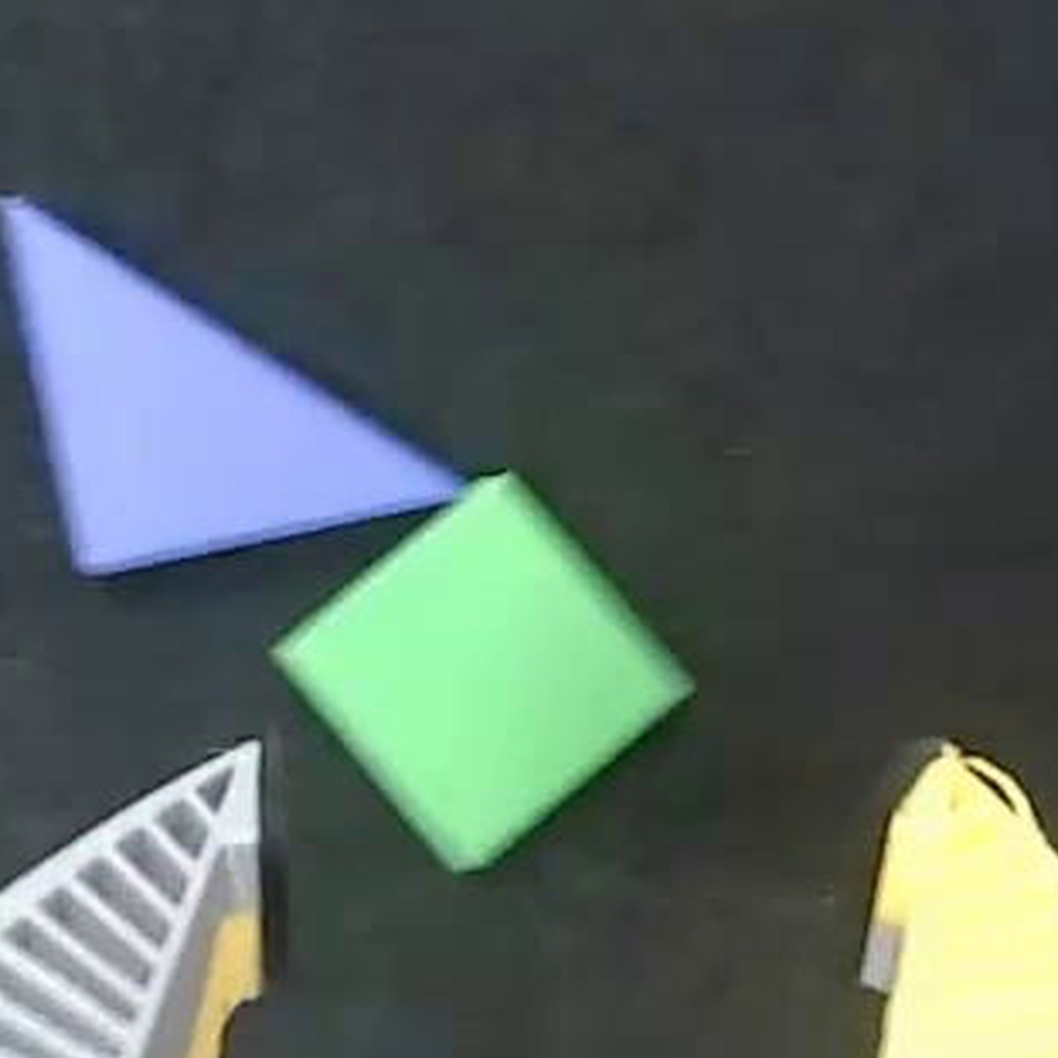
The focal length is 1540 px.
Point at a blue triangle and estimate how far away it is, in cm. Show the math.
Pixel: (192, 420)
Opposite edges: (85, 569), (235, 334)
Size in pixels = √((235 - 85)² + (569 - 334)²) = 279 px
Actual size ≈ 3.5 cm
Depth = focal length · actual size / size in pixels = 1540 · 3.5 / 279 = 19.3 cm
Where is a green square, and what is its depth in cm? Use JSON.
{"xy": [488, 668], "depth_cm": 19.0}
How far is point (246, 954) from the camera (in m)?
0.115
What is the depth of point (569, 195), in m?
0.195
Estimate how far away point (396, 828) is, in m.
0.192
